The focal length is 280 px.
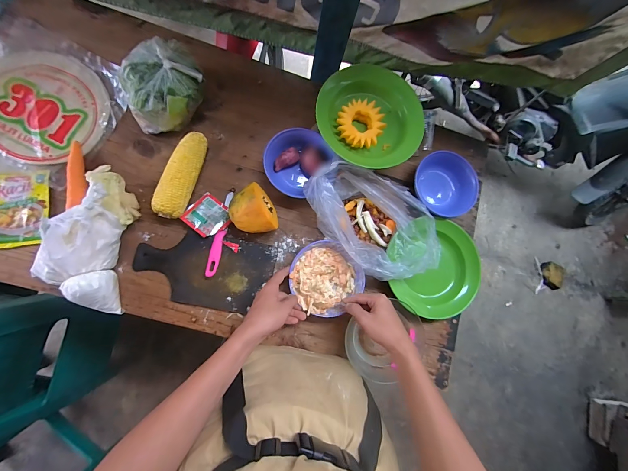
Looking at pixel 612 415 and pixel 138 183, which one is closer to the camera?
pixel 138 183

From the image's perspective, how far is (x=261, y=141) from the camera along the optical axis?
2.116 ft

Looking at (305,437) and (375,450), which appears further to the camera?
(375,450)

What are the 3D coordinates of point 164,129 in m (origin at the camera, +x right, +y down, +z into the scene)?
(-0.300, -0.214, 0.573)

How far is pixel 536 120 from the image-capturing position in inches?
62.03

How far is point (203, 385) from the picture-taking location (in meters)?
0.371

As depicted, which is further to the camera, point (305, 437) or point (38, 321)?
point (38, 321)

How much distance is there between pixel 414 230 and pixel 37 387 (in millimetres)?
1156

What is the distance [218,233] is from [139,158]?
0.234m

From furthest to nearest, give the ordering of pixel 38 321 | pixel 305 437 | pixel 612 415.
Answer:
pixel 612 415 > pixel 38 321 > pixel 305 437

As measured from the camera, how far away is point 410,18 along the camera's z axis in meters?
0.776

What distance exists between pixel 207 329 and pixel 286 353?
0.170 m

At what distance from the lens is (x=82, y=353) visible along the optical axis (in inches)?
38.06

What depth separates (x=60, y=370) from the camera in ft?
2.893

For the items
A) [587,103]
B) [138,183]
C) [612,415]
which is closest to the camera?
[138,183]

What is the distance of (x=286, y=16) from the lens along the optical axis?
88.0cm

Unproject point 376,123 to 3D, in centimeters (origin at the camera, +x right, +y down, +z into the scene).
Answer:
(12.6, -22.7, 57.4)

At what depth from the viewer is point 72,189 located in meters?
0.539

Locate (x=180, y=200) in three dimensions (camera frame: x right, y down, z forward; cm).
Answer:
(-25.5, -6.7, 54.2)

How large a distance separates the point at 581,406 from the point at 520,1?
2335 millimetres

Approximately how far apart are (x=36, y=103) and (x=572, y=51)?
4.637ft

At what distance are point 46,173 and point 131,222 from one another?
0.198 m

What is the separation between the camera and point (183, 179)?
1.782ft
